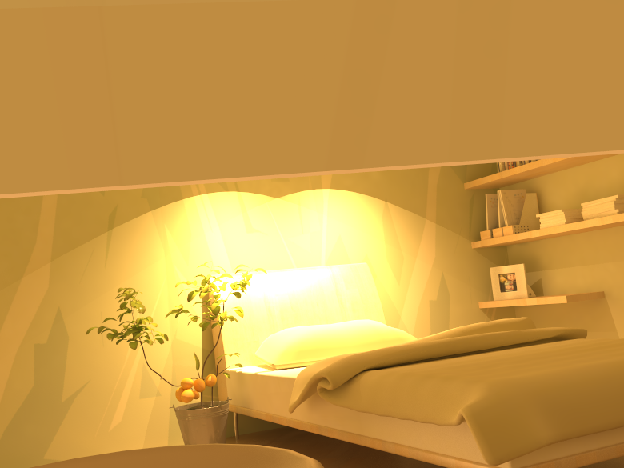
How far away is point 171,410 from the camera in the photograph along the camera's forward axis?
3.73m

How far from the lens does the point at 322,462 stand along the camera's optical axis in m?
3.00

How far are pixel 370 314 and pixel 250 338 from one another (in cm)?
77

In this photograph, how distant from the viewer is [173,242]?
3.86 metres

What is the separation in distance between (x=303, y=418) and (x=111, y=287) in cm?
138

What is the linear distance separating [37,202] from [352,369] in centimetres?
202

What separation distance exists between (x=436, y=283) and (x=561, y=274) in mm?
766

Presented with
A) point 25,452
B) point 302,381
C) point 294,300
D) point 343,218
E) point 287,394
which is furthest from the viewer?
point 343,218

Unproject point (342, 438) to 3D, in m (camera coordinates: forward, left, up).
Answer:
(2.57, -0.11, -0.74)

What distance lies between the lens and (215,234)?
157 inches

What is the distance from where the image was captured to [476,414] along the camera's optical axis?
5.80 ft

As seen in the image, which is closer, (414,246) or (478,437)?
(478,437)

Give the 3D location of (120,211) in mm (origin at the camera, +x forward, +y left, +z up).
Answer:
(3752, 1022, 120)

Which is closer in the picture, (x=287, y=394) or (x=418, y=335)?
(x=287, y=394)

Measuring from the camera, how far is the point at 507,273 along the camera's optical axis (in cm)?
460

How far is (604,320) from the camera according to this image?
4223mm

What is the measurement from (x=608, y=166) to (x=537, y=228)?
601mm

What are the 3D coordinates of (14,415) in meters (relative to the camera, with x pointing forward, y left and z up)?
(3.38, 1.45, -0.88)

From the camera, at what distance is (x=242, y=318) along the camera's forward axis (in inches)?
150

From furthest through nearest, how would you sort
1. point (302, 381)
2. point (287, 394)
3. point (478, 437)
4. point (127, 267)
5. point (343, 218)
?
point (343, 218) → point (127, 267) → point (287, 394) → point (302, 381) → point (478, 437)

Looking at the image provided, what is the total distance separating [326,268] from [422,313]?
759mm

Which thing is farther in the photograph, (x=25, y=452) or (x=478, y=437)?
(x=25, y=452)

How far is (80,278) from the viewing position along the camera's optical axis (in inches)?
142
